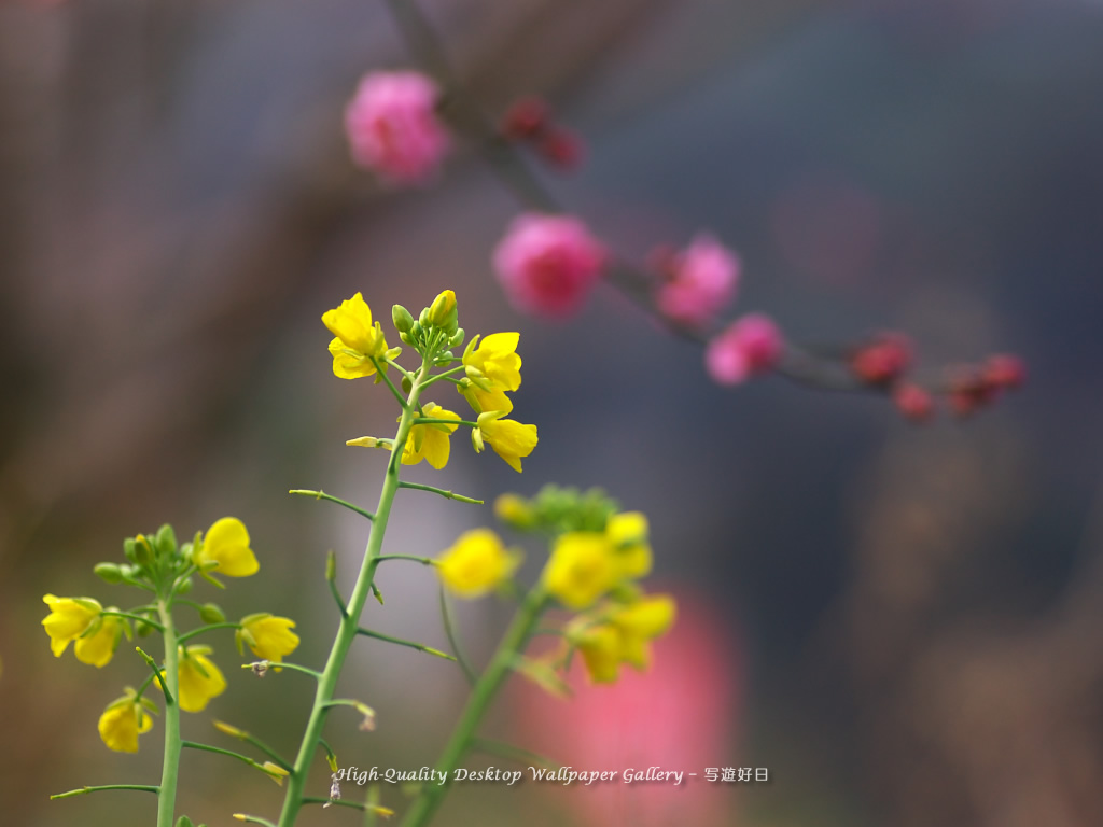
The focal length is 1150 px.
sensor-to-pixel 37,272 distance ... 33.4 cm.
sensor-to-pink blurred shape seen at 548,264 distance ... 25.4 cm.
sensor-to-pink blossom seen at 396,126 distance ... 25.6 cm.
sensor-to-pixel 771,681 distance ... 34.0 cm.
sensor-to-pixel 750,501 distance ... 36.6 cm.
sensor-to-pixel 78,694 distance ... 26.8 cm.
